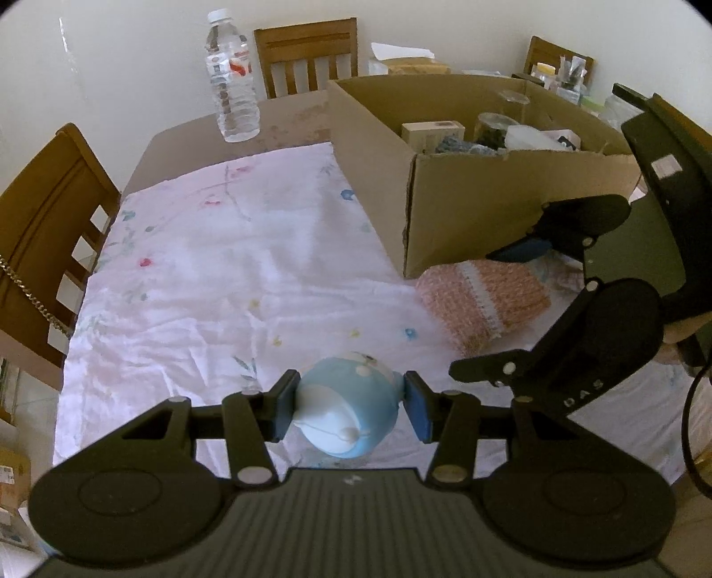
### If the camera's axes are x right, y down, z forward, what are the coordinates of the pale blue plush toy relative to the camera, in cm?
(-0.1, 3.6, 12.0)

